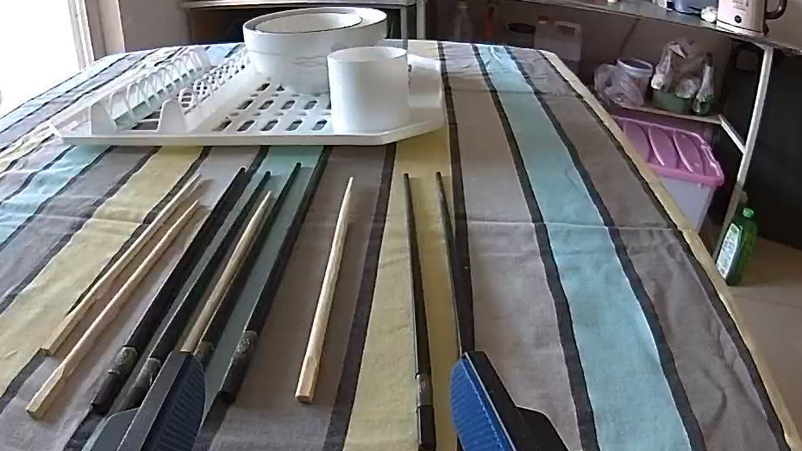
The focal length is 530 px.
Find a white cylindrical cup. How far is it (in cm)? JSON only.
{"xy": [368, 81], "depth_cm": 39.9}
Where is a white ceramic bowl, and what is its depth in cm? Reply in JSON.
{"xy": [291, 42], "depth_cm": 47.9}
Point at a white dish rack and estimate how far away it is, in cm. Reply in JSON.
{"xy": [138, 112], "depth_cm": 50.9}
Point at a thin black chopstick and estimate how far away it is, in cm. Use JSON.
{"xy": [243, 353], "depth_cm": 23.1}
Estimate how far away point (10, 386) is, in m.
0.21
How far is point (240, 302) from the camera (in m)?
0.27
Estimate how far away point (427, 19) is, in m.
1.35
